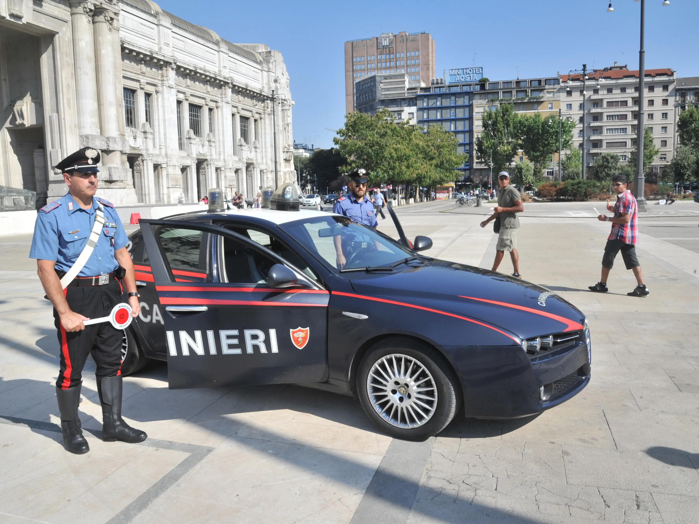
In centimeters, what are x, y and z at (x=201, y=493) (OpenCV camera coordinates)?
(-83, 131, 331)

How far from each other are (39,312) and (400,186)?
61.1m

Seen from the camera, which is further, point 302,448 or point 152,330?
point 152,330

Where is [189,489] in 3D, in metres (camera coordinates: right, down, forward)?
(-0.92, 1.30, 3.37)

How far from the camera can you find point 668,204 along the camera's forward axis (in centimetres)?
3987

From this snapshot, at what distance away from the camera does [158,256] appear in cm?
452

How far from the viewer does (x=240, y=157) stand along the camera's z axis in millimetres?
67254

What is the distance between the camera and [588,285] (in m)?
9.54

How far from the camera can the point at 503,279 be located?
183 inches

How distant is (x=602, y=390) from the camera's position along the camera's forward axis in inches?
189

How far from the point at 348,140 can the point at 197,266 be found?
52673mm

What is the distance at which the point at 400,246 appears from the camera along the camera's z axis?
17.9 ft

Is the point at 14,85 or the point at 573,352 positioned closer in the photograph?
the point at 573,352

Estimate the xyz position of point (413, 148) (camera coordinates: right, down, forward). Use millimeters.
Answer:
(6663, -11866, 61278)

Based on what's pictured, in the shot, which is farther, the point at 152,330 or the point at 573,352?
the point at 152,330

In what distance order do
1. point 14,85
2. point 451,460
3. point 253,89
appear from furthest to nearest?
point 253,89
point 14,85
point 451,460

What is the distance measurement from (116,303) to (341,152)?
53878 mm

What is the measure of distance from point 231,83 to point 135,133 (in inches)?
716

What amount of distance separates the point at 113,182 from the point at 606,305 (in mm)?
34783

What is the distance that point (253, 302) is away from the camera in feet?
13.7

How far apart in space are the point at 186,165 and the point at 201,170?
3902mm

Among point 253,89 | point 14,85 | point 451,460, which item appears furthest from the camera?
point 253,89

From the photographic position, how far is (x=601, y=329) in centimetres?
679
